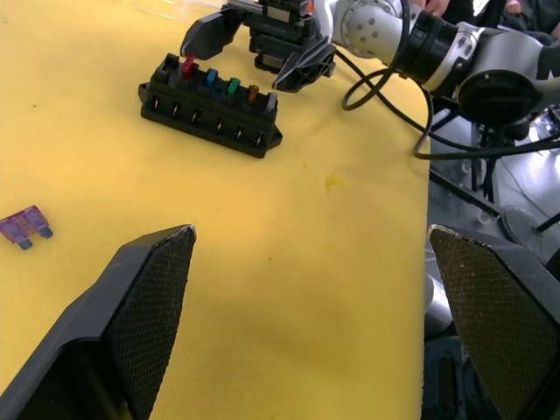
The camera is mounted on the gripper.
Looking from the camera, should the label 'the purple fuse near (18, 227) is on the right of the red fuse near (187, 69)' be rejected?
yes

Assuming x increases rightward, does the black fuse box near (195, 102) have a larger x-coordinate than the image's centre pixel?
no

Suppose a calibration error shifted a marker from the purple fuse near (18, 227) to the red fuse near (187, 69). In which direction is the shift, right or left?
right

